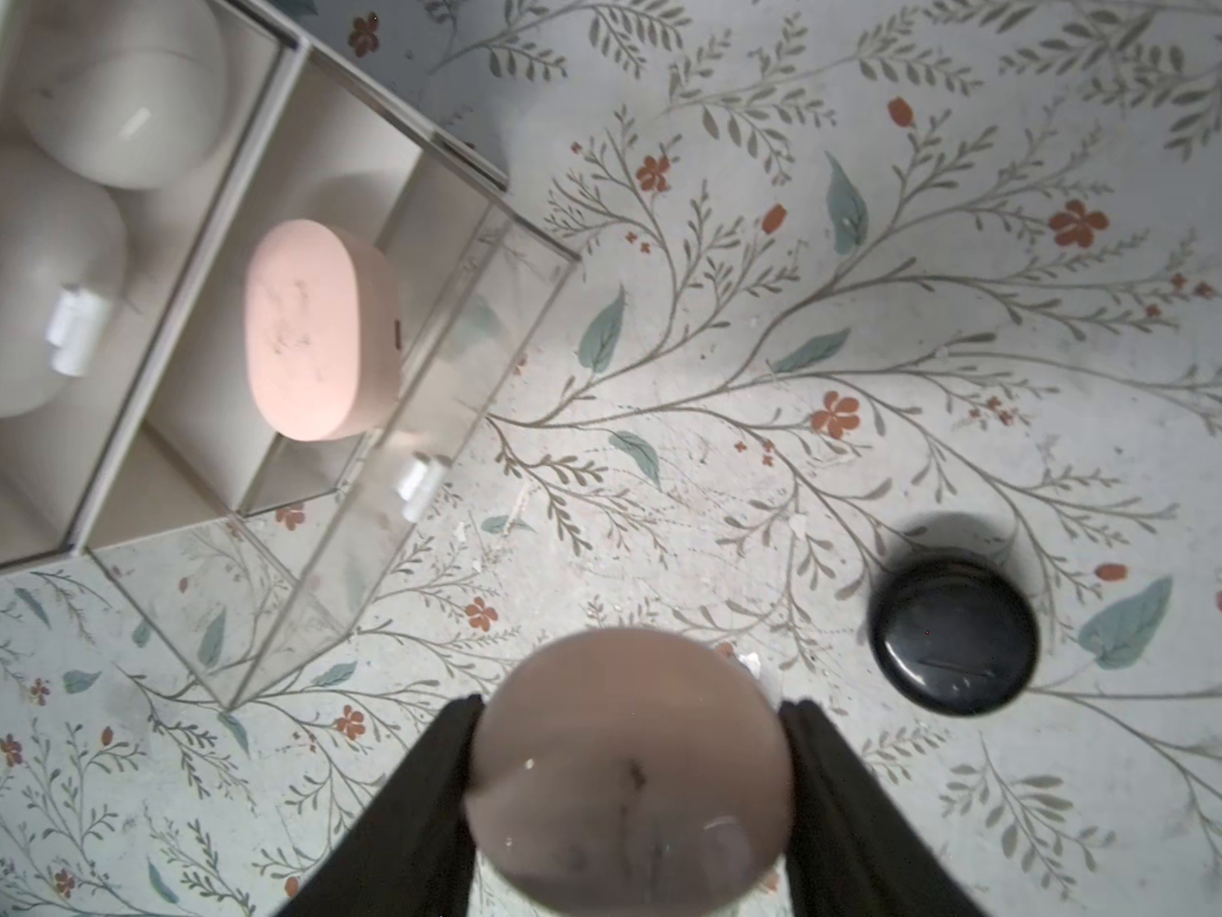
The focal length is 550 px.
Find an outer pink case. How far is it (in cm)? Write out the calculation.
Position in the image: (324, 347)
Edge pixels: (246, 332), (399, 327)
Size in the image = sqrt((399 - 246)**2 + (332 - 327)**2) = 153 px
Physical size ~ 4.3 cm
Distance from the camera = focal length * physical size / size in the image = 550 * 4.3 / 153 = 15.5 cm
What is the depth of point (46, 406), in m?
0.145
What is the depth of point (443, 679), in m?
0.244
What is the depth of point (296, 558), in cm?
26.2
